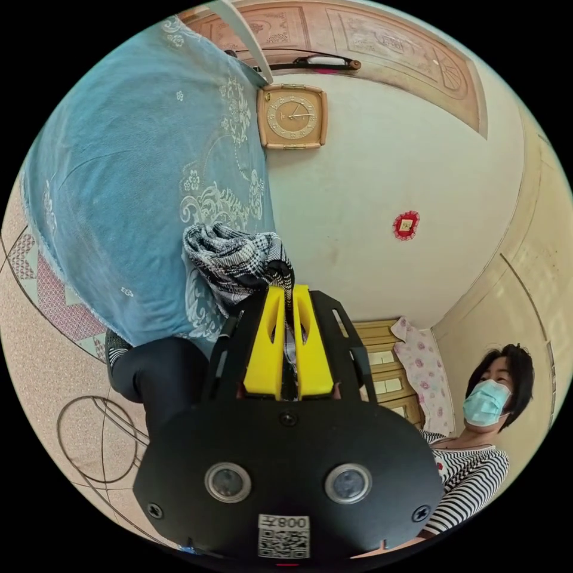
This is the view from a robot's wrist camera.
Q1. Range to the surface at (285, 238)?
A. 8ft
B. 5ft
C. 3ft
A1. B

Q2. Judging from the image, how far is the surface at (281, 210) from the surface at (375, 280)?
A. 9ft
B. 4ft
A2. B

Q3. Taking depth into account, what's the distance between the surface at (205, 165) and the surface at (410, 317)?
A. 10ft
B. 5ft
A3. A

Q4. What is the distance between the camera and the surface at (252, 176)?
A. 2ft
B. 1ft
A4. A

Q5. Pick the nearer of the surface at (428, 270) and the surface at (205, 165).
A. the surface at (205, 165)
B. the surface at (428, 270)
A5. A

Q6. does the surface at (410, 317) sit closer to the lens than the surface at (375, 280) does
A. Yes
B. No
A6. B

Q7. What depth does the camera see the surface at (281, 210) at?
A. 4ft
B. 3ft
A7. A

Q8. Let me check the distance from the surface at (428, 270) to the surface at (252, 176).
A. 7ft
B. 13ft
C. 22ft
D. 39ft
A8. A

